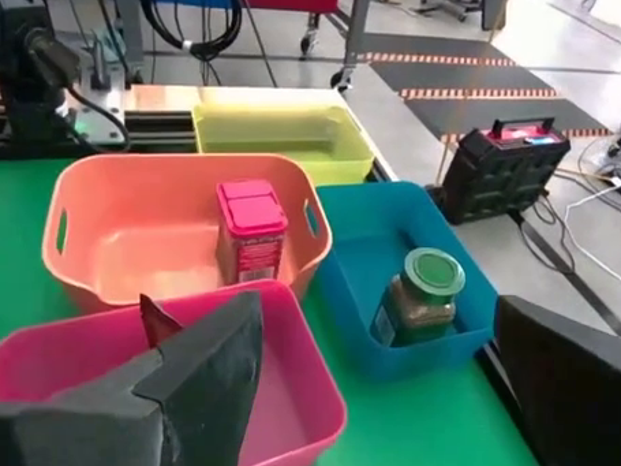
<question>how much farther is the point at (182,161) compared to the pink block at (251,231)
Use meters. Leave out the unit.</question>
<answer>0.064</answer>
<question>Is the separation between the green-topped jar at (419,299) and the camera under 0.13m? (Y/N)</question>
<answer>N</answer>
<question>Find the real distance, not the image one, between the pink block at (251,231) and the point at (448,384). Use meters. Leave out the unit.</question>
<answer>0.209</answer>
<question>which is deeper the point at (60,250) or the point at (186,204)</question>
<answer>point at (186,204)</answer>
